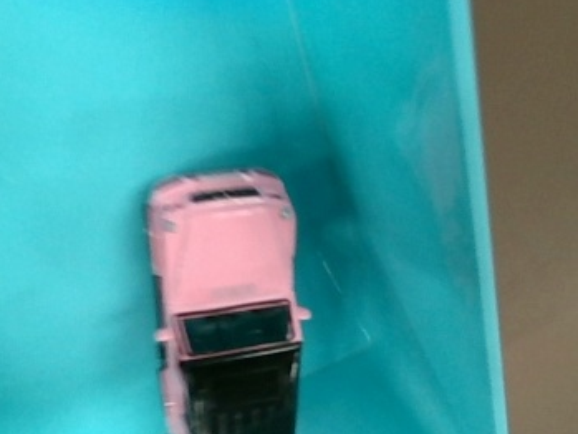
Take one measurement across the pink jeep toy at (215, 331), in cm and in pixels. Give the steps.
Actual size ≈ 5.1 cm
Edges: (156, 337), (301, 323)
Size in pixels = √((301 − 156)² + (337 − 323)²) = 146 px
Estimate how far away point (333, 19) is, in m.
0.18
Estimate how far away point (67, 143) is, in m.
0.21
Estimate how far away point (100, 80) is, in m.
0.20
